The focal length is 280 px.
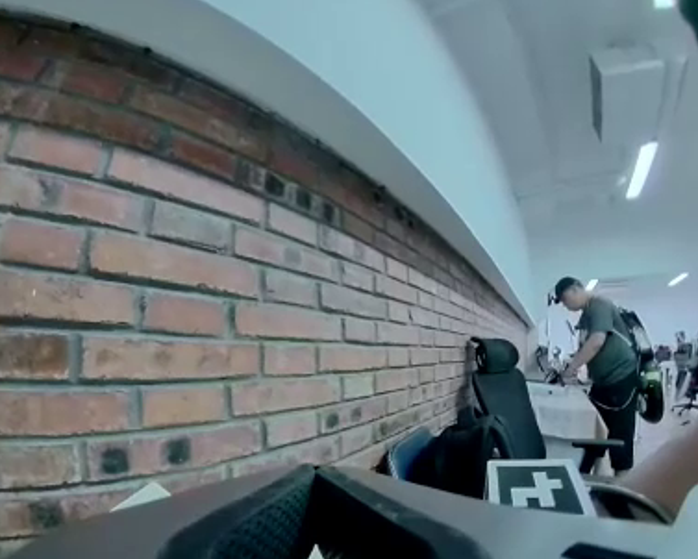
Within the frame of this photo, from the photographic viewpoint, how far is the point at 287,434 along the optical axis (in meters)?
0.392

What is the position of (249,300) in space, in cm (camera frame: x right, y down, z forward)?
(-14.4, 2.8, 38.6)

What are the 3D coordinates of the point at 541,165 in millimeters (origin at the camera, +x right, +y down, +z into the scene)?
(2168, -1338, 2893)

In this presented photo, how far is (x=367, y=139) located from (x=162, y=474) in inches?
24.43

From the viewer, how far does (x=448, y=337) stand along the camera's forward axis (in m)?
1.021

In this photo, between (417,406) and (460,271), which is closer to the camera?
(417,406)

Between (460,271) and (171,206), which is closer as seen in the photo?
(171,206)

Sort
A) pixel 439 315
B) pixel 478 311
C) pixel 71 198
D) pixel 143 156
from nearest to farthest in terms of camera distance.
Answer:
pixel 71 198 → pixel 143 156 → pixel 439 315 → pixel 478 311

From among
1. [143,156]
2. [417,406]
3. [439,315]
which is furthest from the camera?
[439,315]

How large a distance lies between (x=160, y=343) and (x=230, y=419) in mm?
142

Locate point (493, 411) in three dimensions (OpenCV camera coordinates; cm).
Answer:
(56.9, 48.2, 95.1)

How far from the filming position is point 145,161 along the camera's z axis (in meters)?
0.298

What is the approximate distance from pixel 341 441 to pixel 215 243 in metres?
0.427

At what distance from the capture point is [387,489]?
0.077 meters

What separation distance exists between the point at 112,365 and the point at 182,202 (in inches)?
8.81

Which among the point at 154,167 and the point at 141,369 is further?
the point at 154,167

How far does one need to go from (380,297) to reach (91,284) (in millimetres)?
566

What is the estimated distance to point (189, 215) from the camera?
337mm

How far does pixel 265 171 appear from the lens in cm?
45.6

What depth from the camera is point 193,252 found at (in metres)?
0.333

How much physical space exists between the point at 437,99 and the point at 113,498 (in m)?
1.205

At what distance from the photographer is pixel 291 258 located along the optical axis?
469mm

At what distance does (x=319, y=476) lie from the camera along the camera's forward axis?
0.085 metres
